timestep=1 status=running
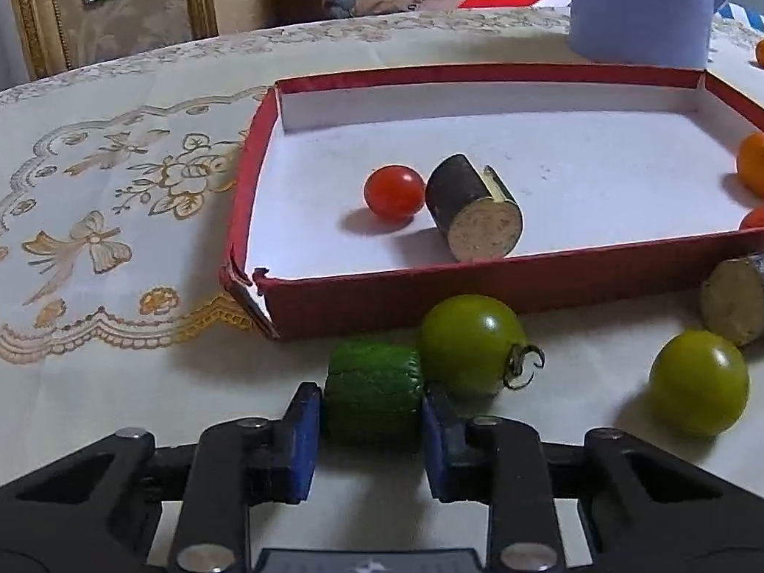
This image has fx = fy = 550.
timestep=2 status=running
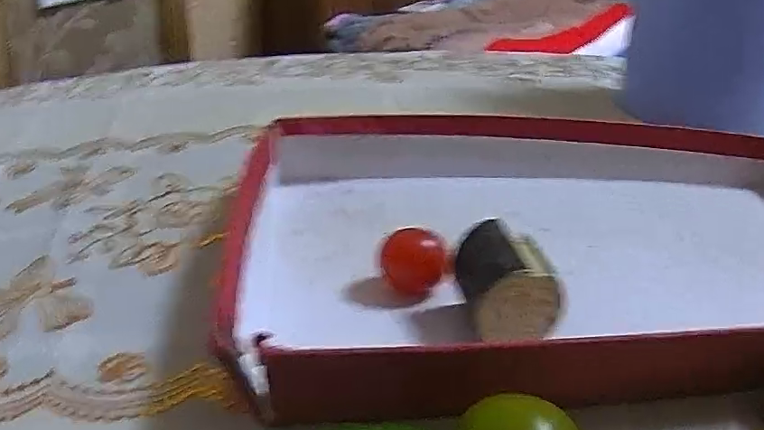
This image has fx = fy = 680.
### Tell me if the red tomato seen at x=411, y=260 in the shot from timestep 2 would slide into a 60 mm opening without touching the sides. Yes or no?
Yes.

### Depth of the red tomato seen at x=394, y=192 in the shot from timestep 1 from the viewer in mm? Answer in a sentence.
The red tomato seen at x=394, y=192 in the shot from timestep 1 sits about 243 mm away.

